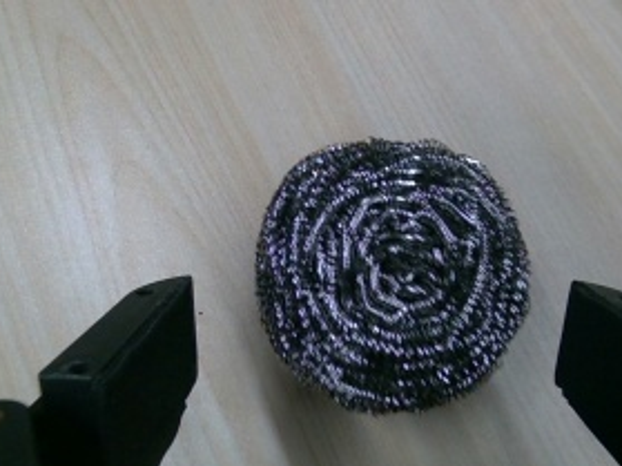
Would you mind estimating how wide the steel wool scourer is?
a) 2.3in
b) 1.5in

a

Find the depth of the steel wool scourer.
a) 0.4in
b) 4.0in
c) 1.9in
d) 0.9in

b

